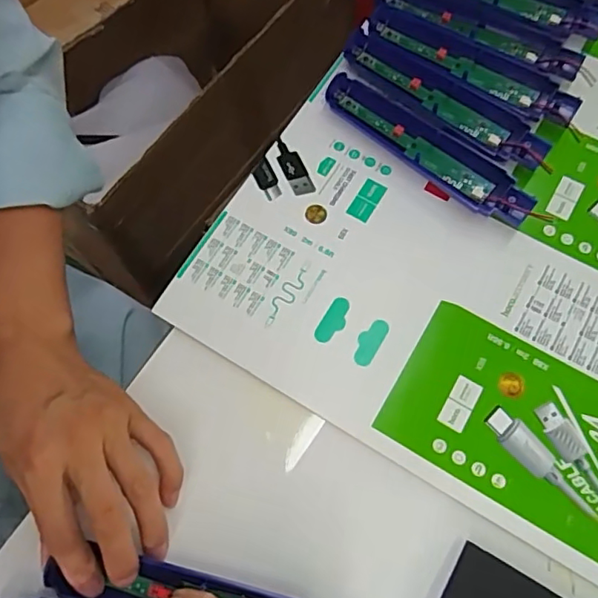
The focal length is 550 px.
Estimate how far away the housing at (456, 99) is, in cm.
42.0
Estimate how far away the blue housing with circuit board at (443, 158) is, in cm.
40.7
